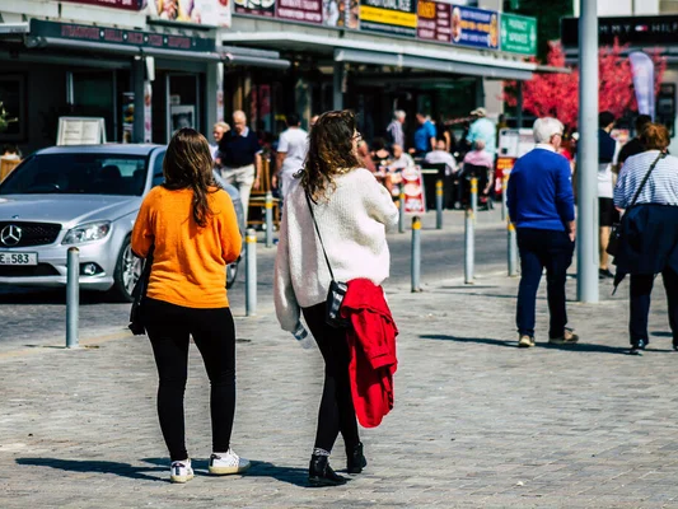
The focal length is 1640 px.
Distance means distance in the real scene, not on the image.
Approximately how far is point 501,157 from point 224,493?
28.7 meters

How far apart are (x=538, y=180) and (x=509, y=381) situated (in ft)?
7.14

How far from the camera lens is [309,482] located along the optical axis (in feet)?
24.0

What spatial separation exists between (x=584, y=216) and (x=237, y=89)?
1850cm

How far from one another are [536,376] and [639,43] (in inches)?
2460

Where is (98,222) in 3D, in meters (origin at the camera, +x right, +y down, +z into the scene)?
(-2.35, -0.32, 16.01)

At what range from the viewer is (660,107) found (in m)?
75.3

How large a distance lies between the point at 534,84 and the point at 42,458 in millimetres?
71861

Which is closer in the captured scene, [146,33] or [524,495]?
[524,495]

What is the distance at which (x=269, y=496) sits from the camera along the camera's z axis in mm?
7082

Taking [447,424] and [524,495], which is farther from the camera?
[447,424]

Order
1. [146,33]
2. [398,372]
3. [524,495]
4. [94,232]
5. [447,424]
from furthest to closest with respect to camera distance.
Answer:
[146,33], [94,232], [398,372], [447,424], [524,495]

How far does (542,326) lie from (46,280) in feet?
15.9

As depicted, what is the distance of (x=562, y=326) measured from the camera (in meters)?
12.9

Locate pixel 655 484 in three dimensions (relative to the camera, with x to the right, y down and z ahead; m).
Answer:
(1.40, 1.02, 7.25)

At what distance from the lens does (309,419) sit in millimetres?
9258

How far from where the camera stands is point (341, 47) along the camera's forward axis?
1235 inches

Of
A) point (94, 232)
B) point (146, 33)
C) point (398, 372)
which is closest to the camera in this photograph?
point (398, 372)

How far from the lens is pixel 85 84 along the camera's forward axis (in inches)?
1140

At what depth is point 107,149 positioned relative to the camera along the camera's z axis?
57.7ft

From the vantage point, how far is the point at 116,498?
23.3ft

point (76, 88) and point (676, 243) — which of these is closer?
point (676, 243)

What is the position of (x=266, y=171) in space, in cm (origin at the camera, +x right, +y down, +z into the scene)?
(-119, -136, 2680)
